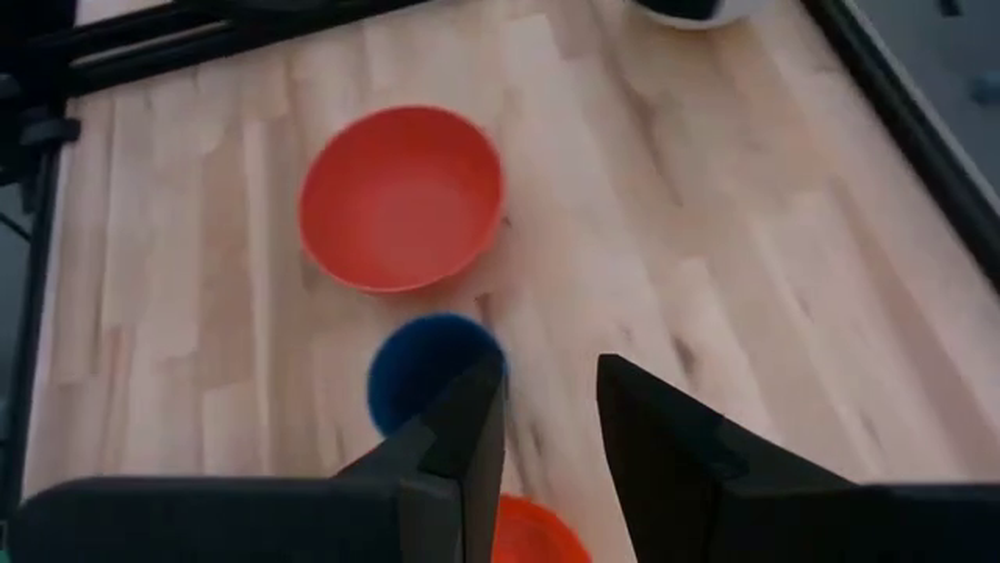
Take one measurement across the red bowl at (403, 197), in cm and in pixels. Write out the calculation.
Actual size ~ 14.0 cm
Edge pixels: (401, 107), (401, 291)
Size in the image = 291 - 107 = 184 px
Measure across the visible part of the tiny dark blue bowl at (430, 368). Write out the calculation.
Actual size ~ 7.3 cm
Edge pixels: (367, 396), (487, 331)
Size in the image = sqrt((487 - 367)**2 + (396 - 331)**2) = 136 px
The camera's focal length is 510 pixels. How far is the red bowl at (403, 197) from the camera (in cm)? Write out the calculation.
Distance from the camera = focal length * actual size / size in the image = 510 * 14.0 / 184 = 38.8 cm
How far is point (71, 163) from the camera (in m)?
0.489
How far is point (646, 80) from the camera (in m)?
0.457
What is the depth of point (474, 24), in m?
0.503
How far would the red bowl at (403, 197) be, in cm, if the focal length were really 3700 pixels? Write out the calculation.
Distance from the camera = focal length * actual size / size in the image = 3700 * 14.0 / 184 = 281.5 cm
